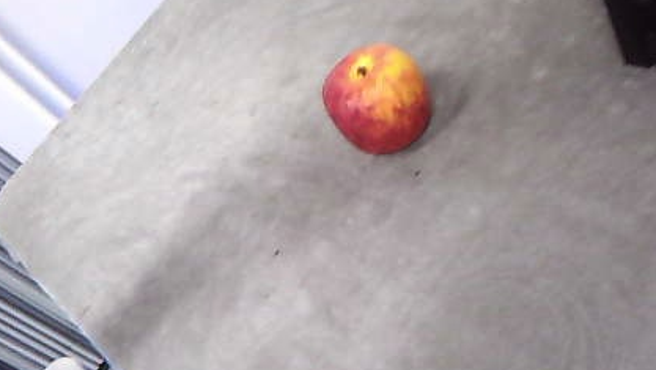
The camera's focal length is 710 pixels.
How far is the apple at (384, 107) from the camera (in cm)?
50.4
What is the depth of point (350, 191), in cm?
53.0
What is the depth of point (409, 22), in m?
0.60
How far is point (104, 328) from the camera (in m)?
0.61
